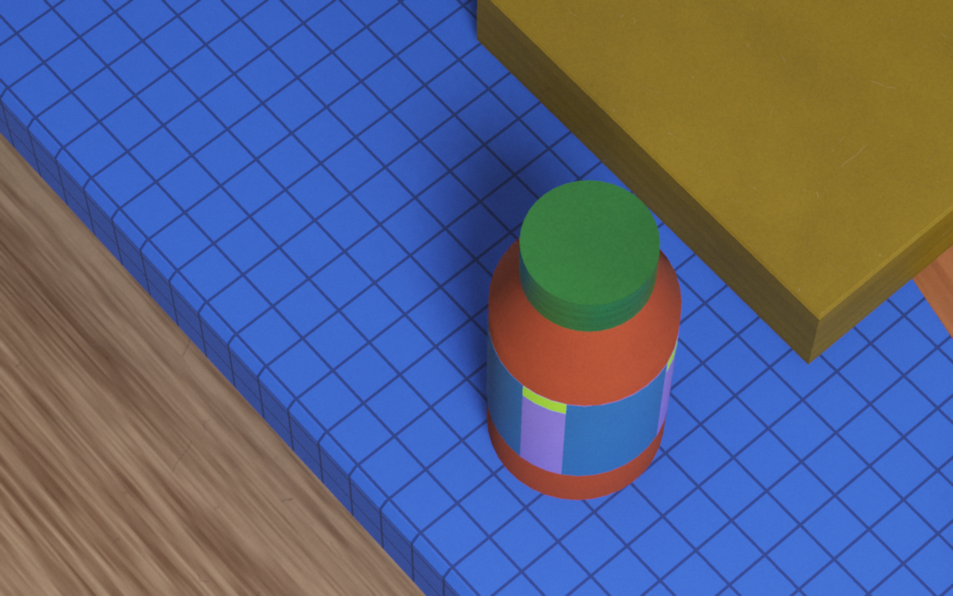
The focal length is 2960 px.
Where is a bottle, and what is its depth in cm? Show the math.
Position in the image: (581, 343)
Edge pixels: (487, 336), (676, 343)
Span in pixels = √((676 − 487)² + (343 − 336)²) = 189 px
Actual span ≈ 4.2 cm
Distance from the camera = focal length × actual span ÷ span in pixels = 2960 × 4.2 ÷ 189 = 65.8 cm
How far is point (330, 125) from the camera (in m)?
0.748
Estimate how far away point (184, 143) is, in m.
0.746
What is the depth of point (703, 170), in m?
0.712
